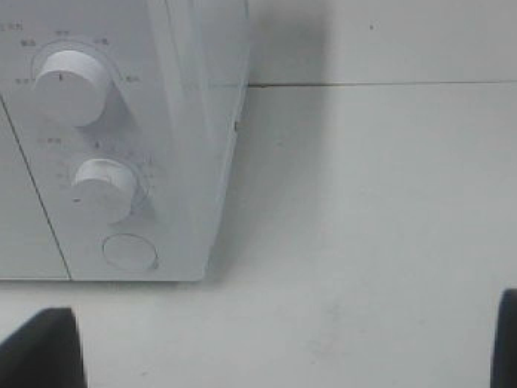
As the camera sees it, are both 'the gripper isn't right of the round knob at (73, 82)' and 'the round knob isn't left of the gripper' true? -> no
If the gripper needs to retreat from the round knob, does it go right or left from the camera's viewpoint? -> right
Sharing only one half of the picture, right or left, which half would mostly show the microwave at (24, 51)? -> left
